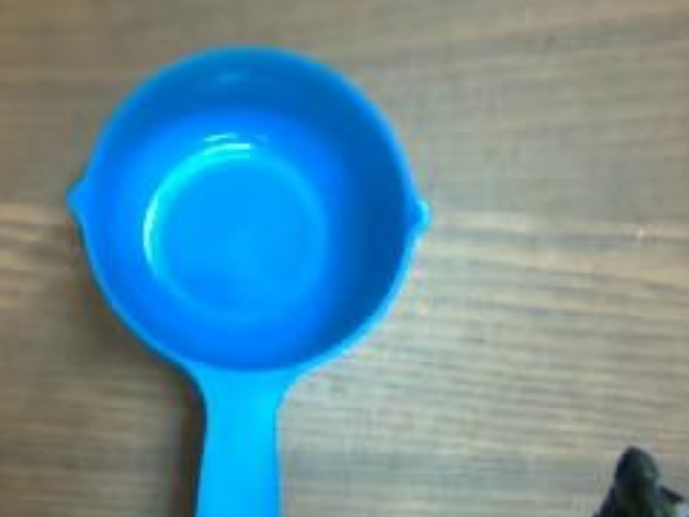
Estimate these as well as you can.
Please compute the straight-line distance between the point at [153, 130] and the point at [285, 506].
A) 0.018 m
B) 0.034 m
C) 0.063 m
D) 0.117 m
D
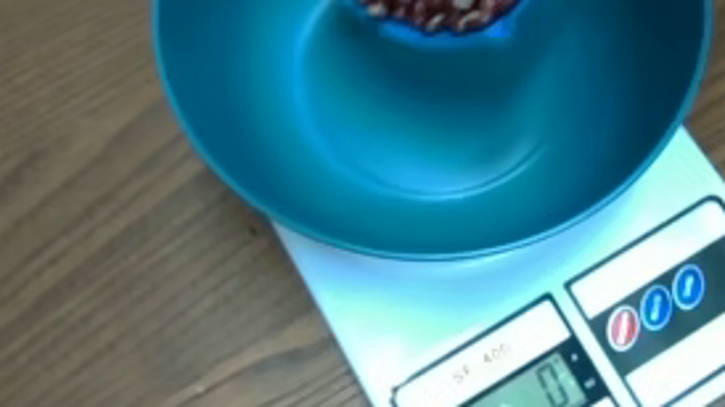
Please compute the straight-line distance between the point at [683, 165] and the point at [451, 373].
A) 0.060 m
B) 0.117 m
B
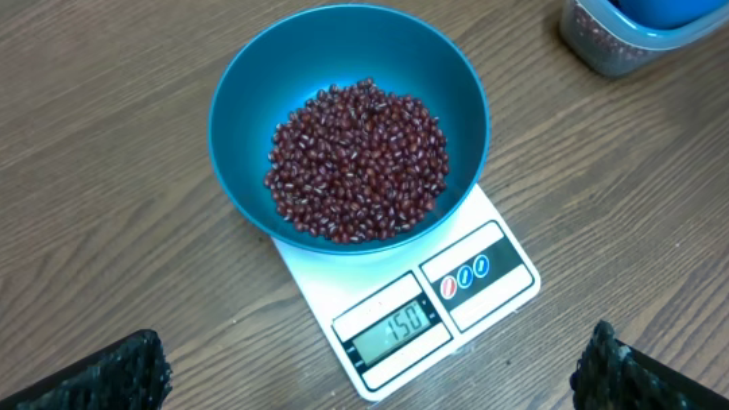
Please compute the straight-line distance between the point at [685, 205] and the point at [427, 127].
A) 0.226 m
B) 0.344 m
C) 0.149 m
A
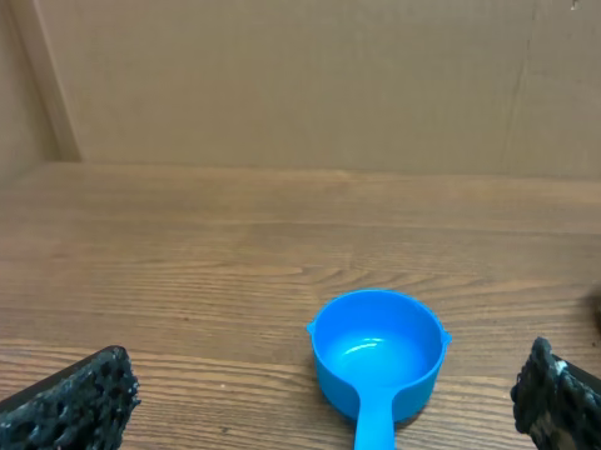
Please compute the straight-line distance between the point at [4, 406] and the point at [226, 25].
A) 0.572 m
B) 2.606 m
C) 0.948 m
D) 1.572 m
A
